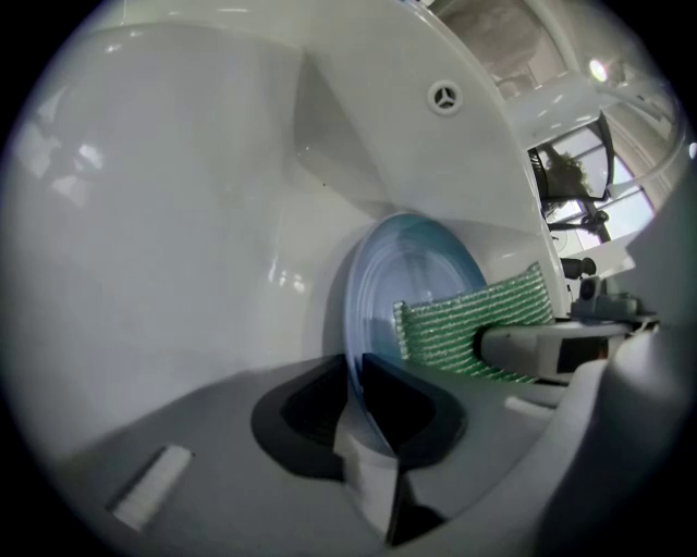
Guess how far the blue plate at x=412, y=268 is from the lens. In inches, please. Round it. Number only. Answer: 7
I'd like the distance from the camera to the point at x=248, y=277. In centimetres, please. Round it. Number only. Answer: 8
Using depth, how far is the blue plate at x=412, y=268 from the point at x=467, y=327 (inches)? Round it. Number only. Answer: 4
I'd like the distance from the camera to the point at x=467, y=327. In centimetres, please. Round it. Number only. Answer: 9
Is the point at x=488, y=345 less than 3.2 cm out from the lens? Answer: no
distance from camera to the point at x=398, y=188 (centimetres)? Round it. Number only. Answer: 15
